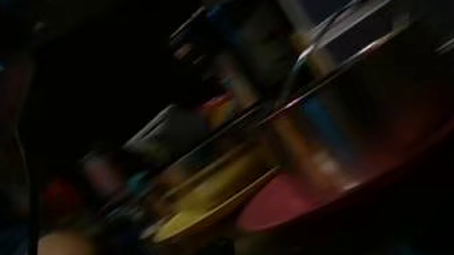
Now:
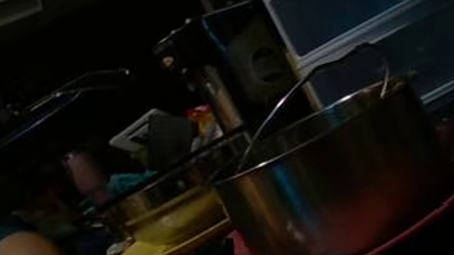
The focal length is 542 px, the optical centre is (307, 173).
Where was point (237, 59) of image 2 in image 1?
[246, 44]
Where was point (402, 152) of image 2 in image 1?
[417, 83]
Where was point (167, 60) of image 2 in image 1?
[184, 49]
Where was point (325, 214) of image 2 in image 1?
[355, 141]
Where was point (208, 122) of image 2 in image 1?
[224, 109]
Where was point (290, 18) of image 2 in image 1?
out of view
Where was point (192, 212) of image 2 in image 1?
[226, 178]
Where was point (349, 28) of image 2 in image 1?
out of view
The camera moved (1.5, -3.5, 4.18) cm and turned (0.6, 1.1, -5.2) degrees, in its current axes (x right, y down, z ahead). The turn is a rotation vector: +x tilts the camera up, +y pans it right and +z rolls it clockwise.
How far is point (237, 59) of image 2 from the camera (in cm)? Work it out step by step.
Same point in image 1: (246, 44)
Lens distortion: small
Corrected for the turn = (246, 44) rotated by (-0.6, -1.1, 5.2) degrees = (247, 44)
Disparity in y = 44 - 59 = -15 px
Pixels from centre = 44 - 173 = -129 px
Depth = (focal length * move down - pixels from centre * move ahead) / disparity = (542 * (-3.5) - (-129) * 4.18) / (-15) = (-1897 - (-539.22)) / (-15) = -1357.78 / (-15) = 90.5 cm
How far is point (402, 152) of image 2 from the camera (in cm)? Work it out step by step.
Same point in image 1: (417, 83)
Lens distortion: small
Corrected for the turn = (417, 83) rotated by (-0.6, -1.1, 5.2) degrees = (413, 99)
Disparity in y = 99 - 152 = -53 px
Pixels from centre = 99 - 173 = -74 px
Depth = (focal length * move down - pixels from centre * move ahead) / disparity = (542 * (-3.5) - (-74) * 4.18) / (-53) = (-1897 - (-309.32)) / (-53) = -1587.68 / (-53) = 30.0 cm
